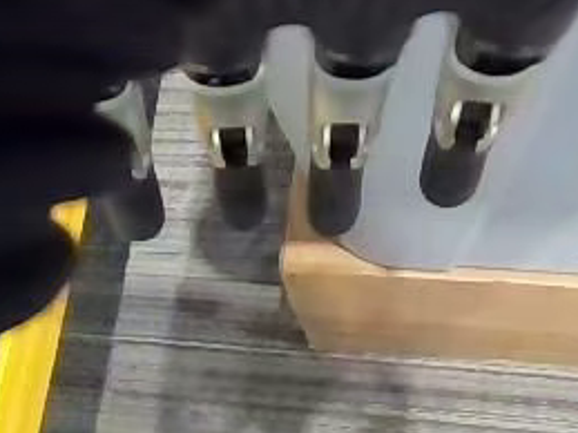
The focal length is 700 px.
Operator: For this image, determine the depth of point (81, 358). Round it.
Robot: 0.61 metres
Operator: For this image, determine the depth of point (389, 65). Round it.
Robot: 0.11 metres
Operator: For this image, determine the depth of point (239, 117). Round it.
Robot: 0.17 metres
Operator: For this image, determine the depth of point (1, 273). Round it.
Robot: 0.06 metres
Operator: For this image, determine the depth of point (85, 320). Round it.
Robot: 0.63 metres
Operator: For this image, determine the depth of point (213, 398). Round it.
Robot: 0.59 metres
